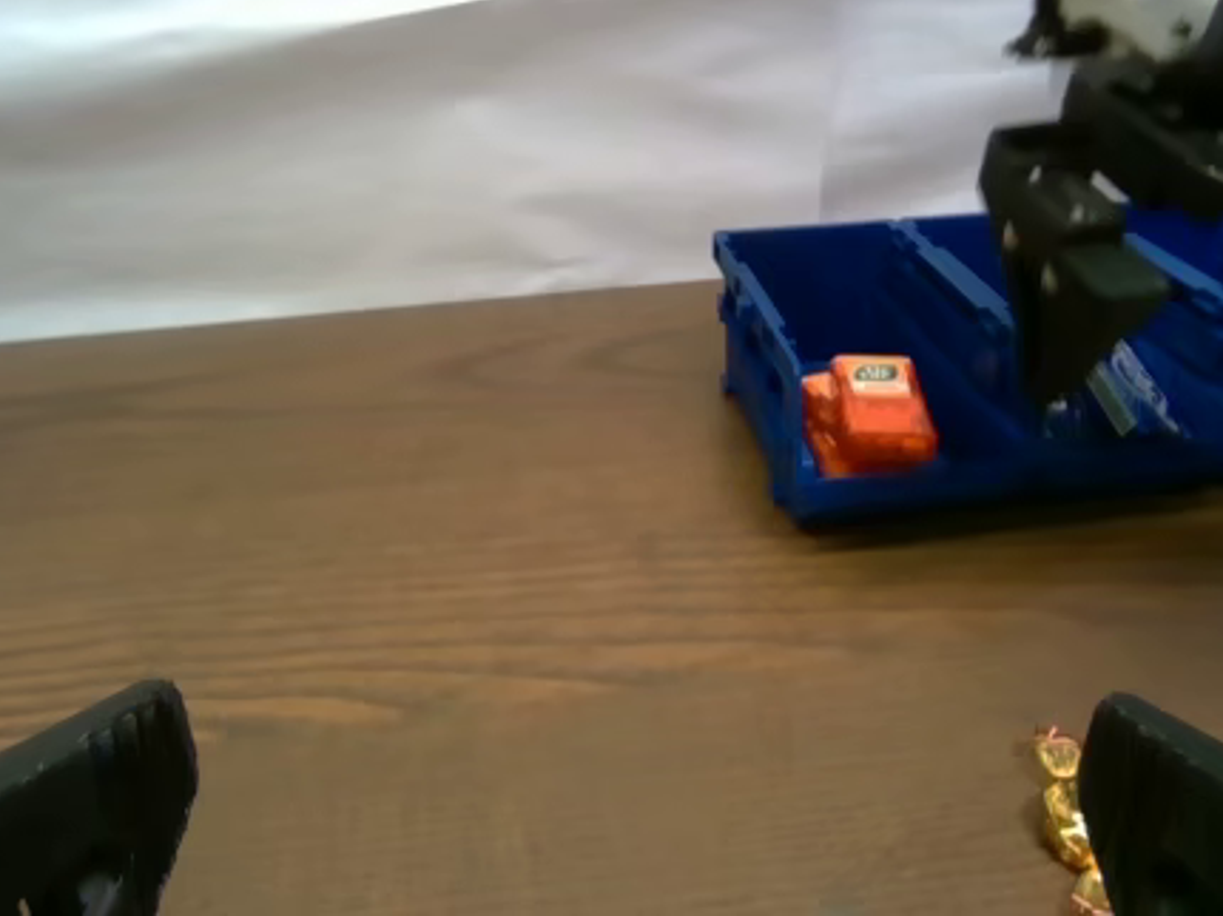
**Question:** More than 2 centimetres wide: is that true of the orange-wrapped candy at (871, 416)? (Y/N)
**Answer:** Y

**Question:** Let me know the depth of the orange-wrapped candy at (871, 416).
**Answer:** Roughly 38.7 centimetres

